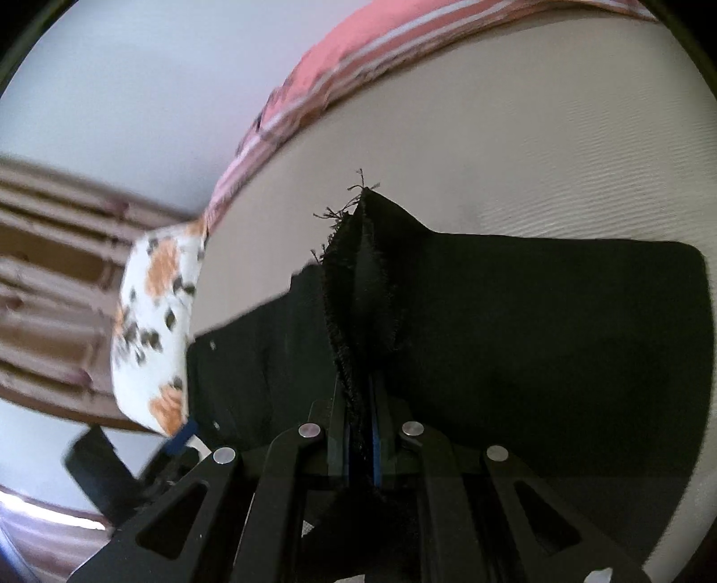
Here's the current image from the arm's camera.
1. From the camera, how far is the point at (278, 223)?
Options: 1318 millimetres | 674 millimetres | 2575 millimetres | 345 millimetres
345 millimetres
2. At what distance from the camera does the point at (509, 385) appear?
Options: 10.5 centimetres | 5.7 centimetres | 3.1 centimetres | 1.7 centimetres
10.5 centimetres
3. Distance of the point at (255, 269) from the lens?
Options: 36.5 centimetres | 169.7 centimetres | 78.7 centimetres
36.5 centimetres
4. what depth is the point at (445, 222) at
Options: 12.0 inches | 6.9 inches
6.9 inches
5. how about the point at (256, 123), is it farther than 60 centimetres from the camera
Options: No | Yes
No
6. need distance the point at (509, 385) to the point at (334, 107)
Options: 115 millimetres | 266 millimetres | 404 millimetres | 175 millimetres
404 millimetres
